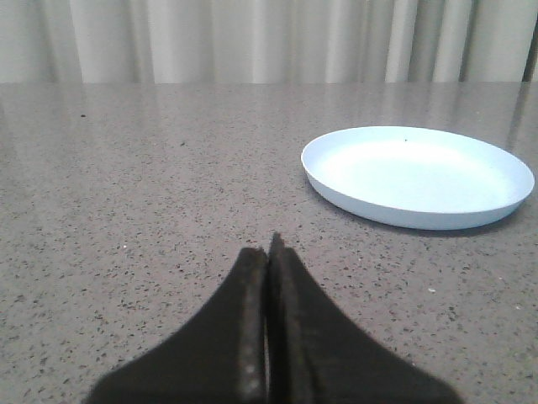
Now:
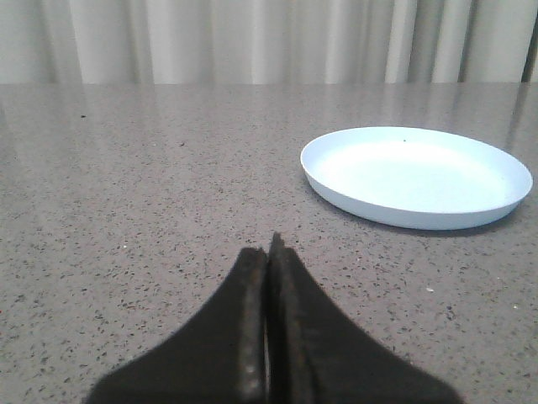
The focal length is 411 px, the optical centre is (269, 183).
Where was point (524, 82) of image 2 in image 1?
[525, 82]
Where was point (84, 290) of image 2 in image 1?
[84, 290]
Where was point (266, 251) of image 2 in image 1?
[267, 251]
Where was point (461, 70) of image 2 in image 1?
[462, 69]
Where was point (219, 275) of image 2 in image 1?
[220, 275]
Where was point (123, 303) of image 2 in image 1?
[123, 303]
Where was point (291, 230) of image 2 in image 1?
[291, 230]
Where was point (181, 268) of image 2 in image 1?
[181, 268]
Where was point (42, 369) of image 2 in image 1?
[41, 370]
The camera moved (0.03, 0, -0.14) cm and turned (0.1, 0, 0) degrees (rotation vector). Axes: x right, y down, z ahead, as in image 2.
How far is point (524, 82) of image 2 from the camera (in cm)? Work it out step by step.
Match in image 1: (525, 82)
Lens distortion: small
With the camera's turn undone = (525, 82) rotated by (-0.1, 0, 0) degrees = (525, 83)
Shift in x = 525 - 524 = 1 px, too small to triangulate
Estimated depth: about 74.2 cm
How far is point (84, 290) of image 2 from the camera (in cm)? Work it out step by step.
Match in image 1: (84, 290)
Lens distortion: small
With the camera's turn undone = (84, 290) rotated by (-0.1, 0, 0) degrees = (84, 291)
Shift in y = 291 - 290 = 1 px, too small to triangulate
Estimated depth: about 23.4 cm
